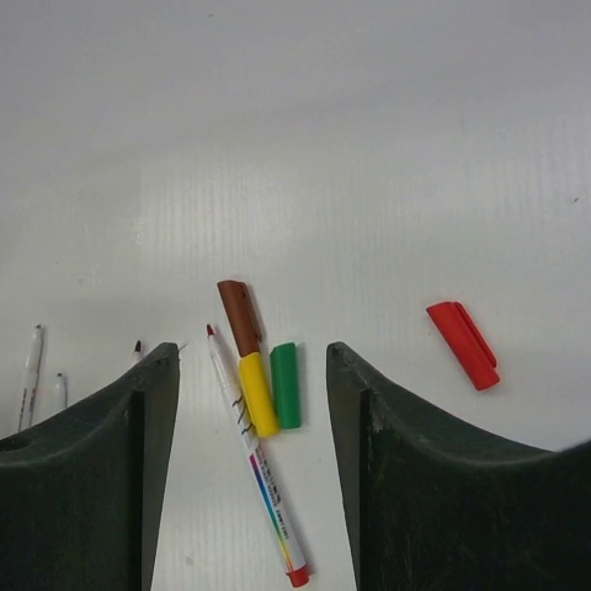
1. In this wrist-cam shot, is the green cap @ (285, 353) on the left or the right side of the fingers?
right
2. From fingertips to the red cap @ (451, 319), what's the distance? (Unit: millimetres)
107 millimetres
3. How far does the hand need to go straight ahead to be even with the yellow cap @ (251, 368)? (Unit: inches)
1.8 inches
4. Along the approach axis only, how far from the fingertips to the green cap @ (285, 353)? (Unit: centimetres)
4.9 centimetres
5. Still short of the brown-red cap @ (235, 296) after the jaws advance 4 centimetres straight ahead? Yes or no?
yes
